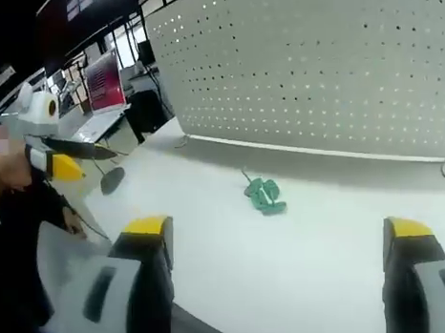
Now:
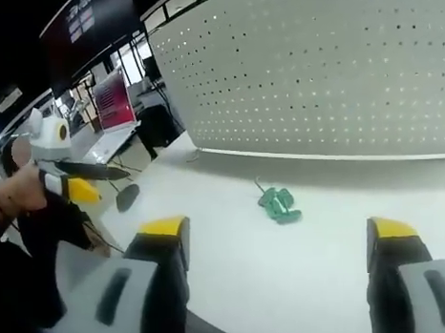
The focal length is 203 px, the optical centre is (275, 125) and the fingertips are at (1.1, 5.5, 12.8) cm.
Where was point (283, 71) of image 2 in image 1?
[278, 61]
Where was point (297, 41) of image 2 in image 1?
[294, 33]
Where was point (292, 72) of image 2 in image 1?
[287, 64]
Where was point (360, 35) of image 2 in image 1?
[359, 32]
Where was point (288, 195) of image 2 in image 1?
[274, 187]
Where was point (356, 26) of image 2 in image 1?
[355, 23]
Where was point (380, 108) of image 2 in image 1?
[373, 106]
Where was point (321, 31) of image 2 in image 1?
[319, 26]
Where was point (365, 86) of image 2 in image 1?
[360, 83]
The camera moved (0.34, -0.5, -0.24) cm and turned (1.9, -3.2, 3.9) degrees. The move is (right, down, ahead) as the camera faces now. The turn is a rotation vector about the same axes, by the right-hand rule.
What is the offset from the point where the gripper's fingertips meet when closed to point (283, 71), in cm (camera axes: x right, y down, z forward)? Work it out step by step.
Same point in image 1: (278, 61)
Lens distortion: small
Corrected for the turn = (278, 61) rotated by (-1.9, 3.2, -3.9) degrees = (285, 68)
Shift in y = 68 - 71 = -3 px, too small to triangulate
Depth: about 35.0 cm
Right of the camera: about 1.4 cm
Down from the camera: about -9.7 cm
From the fingertips = (right, down, depth) - fingertips = (1.4, -9.7, 35.0) - (1.1, 5.5, 12.8) = (0.3, -15.2, 22.2) cm
Would closing now pinch that exact spot? no
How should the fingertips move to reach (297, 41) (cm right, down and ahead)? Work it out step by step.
Same point in image 1: (294, 33)
Lens distortion: small
Corrected for the turn = (294, 33) rotated by (-1.9, 3.2, -3.9) degrees = (299, 39)
Shift in x = 299 - 297 = 2 px, too small to triangulate
Depth: about 31.0 cm
Right of the camera: about 3.7 cm
Down from the camera: about -13.8 cm
From the fingertips = (right, down, depth) - fingertips = (3.7, -13.8, 31.0) - (1.1, 5.5, 12.8) = (2.6, -19.3, 18.2) cm
Would closing now pinch that exact spot? no
